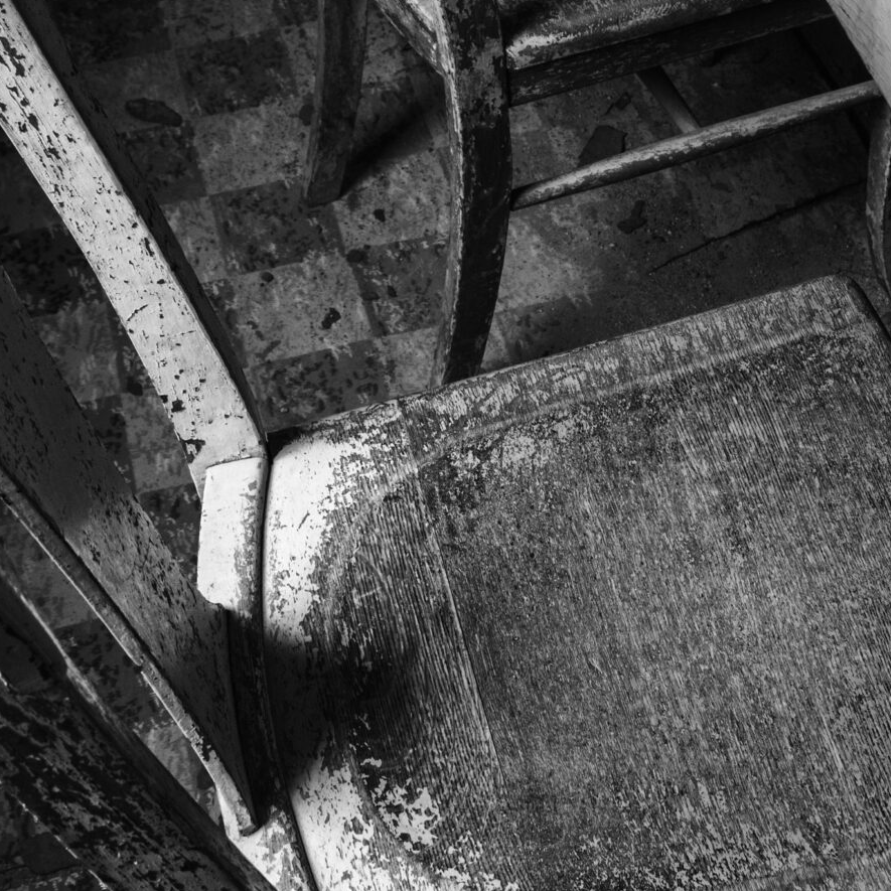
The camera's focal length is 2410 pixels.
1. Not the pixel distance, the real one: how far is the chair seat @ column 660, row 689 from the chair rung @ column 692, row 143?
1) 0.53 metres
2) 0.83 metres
1
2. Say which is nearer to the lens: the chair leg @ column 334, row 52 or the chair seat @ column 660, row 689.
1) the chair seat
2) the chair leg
1
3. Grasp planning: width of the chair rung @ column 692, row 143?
0.02 metres.
